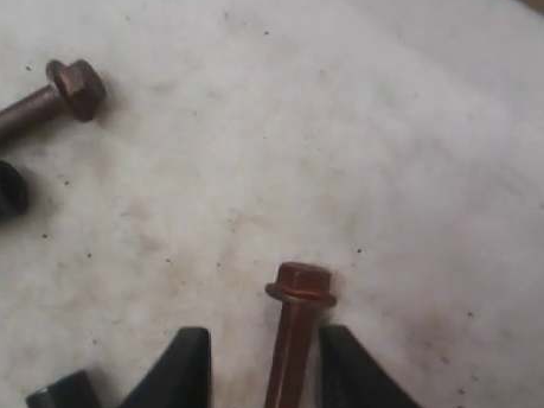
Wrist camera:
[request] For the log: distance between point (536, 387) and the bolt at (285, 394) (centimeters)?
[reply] 7.2 cm
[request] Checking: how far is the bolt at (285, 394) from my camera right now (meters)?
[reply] 0.164 m
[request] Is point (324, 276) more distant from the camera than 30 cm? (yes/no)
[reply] no
